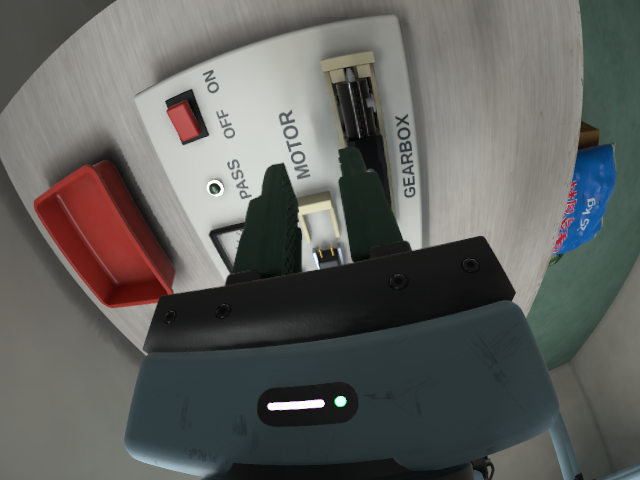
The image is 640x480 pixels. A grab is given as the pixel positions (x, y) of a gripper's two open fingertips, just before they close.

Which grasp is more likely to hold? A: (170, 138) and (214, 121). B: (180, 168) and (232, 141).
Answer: A

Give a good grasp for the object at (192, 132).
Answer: [[165, 129], [209, 108]]

